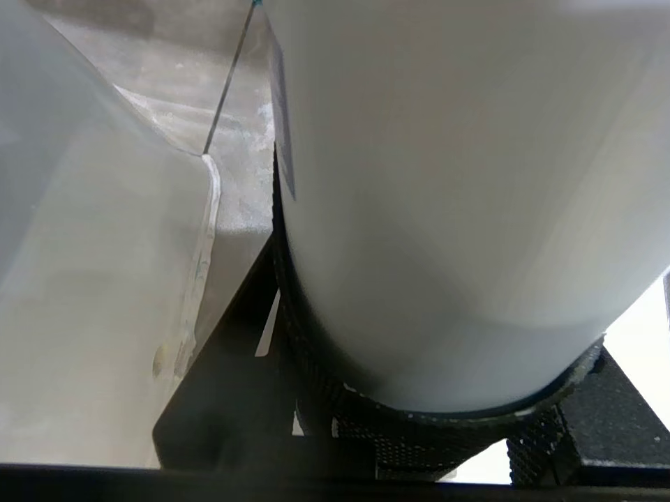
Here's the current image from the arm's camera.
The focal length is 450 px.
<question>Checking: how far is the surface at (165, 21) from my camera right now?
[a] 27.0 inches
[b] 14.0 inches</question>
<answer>b</answer>
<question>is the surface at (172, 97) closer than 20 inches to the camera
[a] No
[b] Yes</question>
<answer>b</answer>
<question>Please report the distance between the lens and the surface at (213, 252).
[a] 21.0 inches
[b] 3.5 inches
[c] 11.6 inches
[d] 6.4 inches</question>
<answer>c</answer>
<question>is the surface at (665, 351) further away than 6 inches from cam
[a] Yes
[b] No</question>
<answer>a</answer>
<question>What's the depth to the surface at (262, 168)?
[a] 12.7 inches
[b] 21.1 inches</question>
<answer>a</answer>
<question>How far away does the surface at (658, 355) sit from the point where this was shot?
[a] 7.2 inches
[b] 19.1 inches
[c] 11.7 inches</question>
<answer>c</answer>
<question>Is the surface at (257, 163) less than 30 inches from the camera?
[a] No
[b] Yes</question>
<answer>b</answer>
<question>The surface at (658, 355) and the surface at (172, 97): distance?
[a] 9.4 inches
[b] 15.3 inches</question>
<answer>b</answer>
